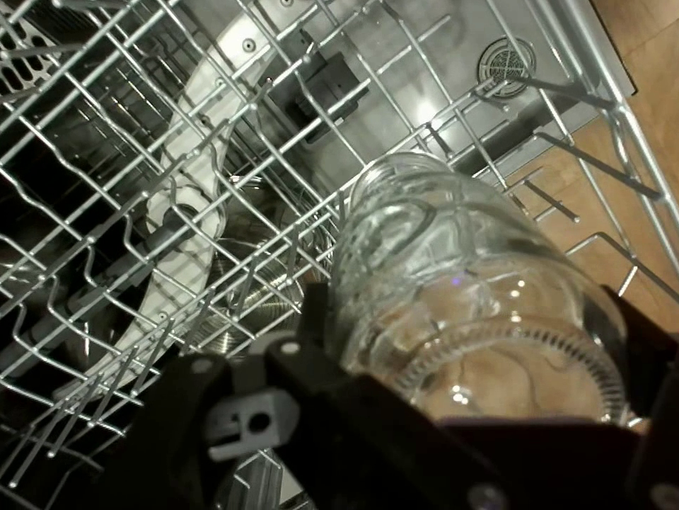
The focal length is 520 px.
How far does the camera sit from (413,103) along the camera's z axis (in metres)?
0.76

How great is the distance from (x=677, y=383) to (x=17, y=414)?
50.6 centimetres

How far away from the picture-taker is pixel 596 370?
125mm

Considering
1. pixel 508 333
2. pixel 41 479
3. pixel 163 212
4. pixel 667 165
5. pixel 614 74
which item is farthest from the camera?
pixel 667 165

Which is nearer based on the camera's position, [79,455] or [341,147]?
[79,455]

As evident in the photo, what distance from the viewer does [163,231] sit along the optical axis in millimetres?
394

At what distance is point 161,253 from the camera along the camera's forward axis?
0.40 meters

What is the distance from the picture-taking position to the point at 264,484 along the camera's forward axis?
610 mm

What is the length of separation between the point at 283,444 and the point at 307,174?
72.2cm

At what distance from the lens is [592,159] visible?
30.8cm

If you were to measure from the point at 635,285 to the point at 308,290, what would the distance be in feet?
3.75

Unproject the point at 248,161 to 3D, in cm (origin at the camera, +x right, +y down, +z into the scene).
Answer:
(-13.3, -13.6, 76.8)

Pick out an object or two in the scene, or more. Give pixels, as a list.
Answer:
- clear glass jar [451,248]

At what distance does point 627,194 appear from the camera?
1013 mm

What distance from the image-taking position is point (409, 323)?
129 millimetres

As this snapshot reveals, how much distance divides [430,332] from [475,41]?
2.275 ft

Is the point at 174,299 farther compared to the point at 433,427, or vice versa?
the point at 174,299

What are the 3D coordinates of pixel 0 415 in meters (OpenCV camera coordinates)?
(-0.283, 0.134, 0.447)
